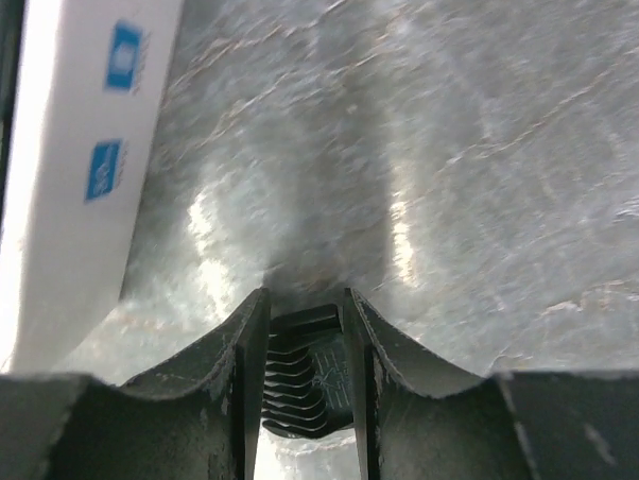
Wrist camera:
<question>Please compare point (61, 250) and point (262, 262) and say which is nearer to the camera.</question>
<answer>point (61, 250)</answer>
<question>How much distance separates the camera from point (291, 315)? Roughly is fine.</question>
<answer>15 centimetres</answer>
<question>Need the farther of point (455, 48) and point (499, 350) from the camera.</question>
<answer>point (499, 350)</answer>
